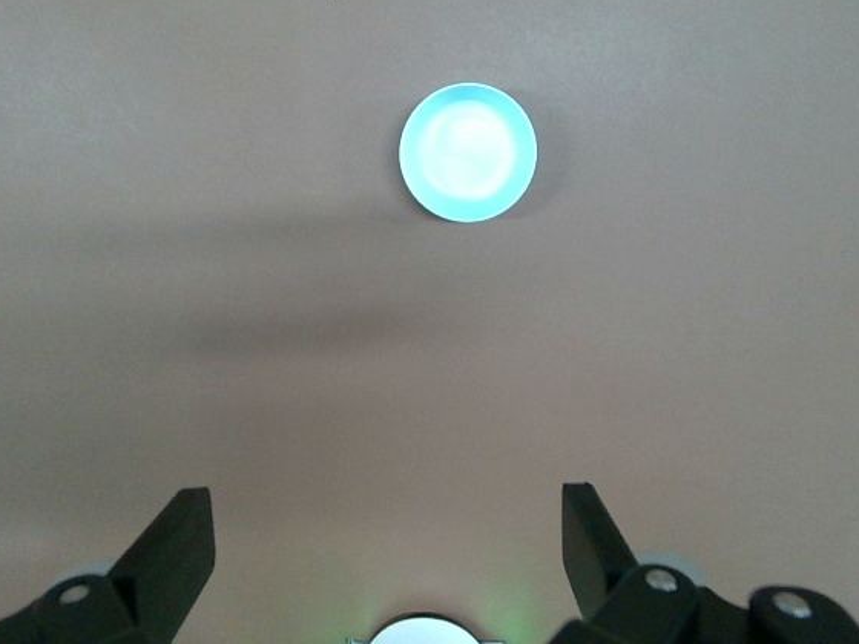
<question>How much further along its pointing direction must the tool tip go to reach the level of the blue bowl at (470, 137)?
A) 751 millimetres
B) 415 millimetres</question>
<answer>B) 415 millimetres</answer>
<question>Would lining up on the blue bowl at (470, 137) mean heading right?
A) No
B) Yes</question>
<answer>B) Yes</answer>
